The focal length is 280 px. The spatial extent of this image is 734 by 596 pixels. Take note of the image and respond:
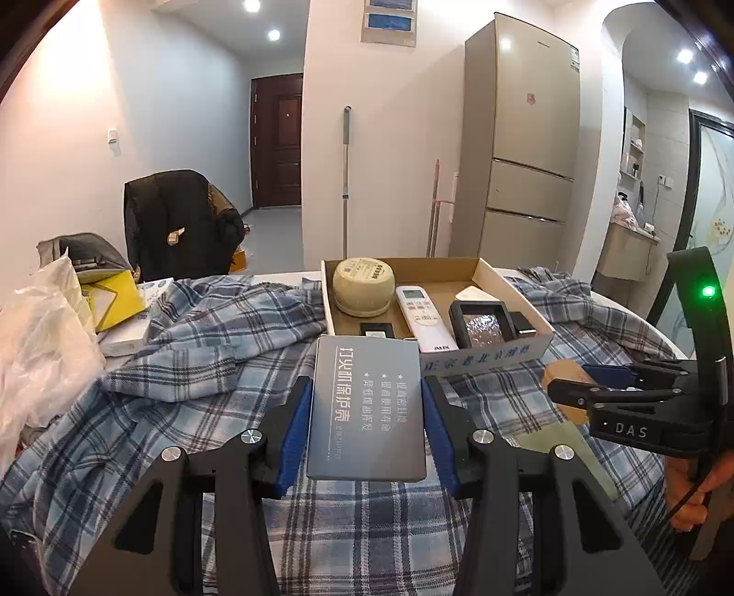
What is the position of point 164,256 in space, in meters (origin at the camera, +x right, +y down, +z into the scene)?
(-0.996, -0.264, 1.114)

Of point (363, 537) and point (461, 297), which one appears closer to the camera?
point (363, 537)

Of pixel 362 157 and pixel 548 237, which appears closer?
pixel 548 237

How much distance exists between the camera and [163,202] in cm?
101.1

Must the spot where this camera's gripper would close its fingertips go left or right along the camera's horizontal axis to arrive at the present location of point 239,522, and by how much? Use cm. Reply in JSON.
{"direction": "left", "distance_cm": 2.6}

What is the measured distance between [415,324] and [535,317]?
0.482ft

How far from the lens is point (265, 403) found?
22.1 centimetres

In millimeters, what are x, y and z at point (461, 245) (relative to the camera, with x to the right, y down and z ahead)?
(547, -374, 1541)

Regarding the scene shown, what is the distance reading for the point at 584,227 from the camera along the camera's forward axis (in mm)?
1284

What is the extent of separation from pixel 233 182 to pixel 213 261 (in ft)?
8.430

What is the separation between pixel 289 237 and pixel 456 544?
298.4cm

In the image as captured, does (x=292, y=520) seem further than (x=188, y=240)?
No

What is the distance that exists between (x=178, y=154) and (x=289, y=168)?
209.9 cm

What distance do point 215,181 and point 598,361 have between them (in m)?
3.450

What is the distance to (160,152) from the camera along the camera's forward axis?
1.536 m

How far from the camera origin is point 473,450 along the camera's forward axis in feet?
0.225

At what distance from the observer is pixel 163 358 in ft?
0.654

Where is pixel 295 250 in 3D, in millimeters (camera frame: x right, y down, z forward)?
(-655, -548, 2505)

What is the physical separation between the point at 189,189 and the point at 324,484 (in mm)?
1401

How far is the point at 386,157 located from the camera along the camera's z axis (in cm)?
145.9

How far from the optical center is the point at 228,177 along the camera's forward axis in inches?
115.82

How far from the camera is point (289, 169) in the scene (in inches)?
146.03

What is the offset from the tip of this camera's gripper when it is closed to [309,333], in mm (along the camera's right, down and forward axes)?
(-62, -9, 171)

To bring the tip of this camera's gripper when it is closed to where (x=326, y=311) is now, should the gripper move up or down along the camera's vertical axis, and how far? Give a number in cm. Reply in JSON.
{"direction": "up", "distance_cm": 3.3}

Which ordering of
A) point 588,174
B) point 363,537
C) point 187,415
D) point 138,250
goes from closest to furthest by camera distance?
point 363,537, point 187,415, point 138,250, point 588,174

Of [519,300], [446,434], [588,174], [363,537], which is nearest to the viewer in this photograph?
[446,434]

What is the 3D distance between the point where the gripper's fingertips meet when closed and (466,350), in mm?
137
